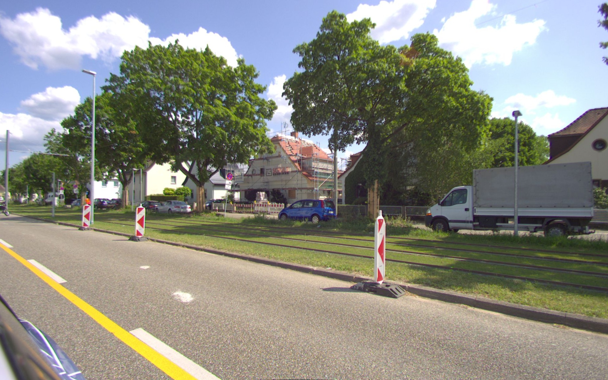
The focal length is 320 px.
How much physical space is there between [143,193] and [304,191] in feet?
126

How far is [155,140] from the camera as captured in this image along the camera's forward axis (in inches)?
1064

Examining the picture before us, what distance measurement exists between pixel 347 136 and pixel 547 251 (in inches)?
440

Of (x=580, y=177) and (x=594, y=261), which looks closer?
(x=594, y=261)

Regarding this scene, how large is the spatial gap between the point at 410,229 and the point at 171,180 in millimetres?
58645

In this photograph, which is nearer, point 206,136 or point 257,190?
point 206,136

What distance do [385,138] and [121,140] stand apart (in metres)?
31.3

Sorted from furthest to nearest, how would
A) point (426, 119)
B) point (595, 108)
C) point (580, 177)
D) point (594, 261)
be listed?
point (595, 108), point (426, 119), point (580, 177), point (594, 261)

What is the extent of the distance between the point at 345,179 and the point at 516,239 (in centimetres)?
2314

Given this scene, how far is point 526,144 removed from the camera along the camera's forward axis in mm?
38655

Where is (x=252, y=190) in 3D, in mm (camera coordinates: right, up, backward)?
(-6496, -219, -43878)

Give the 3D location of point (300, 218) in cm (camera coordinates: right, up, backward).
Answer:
(9, -180, -1957)

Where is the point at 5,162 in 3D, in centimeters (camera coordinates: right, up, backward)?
(-3718, 322, -4002)

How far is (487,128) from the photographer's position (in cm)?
1412

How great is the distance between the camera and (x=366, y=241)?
37.7 feet

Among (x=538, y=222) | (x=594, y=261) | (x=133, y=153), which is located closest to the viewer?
(x=594, y=261)

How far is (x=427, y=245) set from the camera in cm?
1057

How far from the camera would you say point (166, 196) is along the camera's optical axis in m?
50.5

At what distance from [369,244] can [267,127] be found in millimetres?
20127

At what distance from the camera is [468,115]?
44.0ft

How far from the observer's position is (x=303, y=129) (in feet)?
61.5

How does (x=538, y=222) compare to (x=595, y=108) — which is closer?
(x=538, y=222)

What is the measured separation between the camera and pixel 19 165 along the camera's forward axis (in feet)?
255
